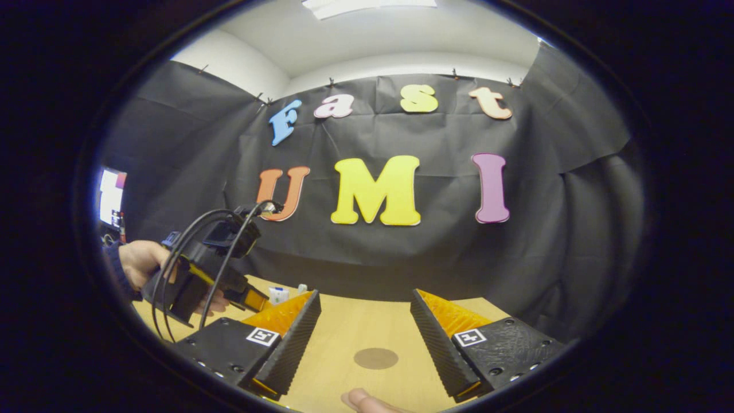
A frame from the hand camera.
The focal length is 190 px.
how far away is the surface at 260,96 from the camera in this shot That's 102.3 centimeters.
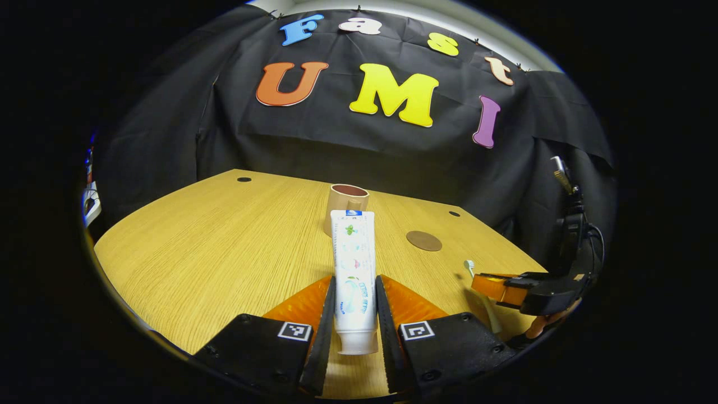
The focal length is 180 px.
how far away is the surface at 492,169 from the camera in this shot That's 75.1 centimeters.
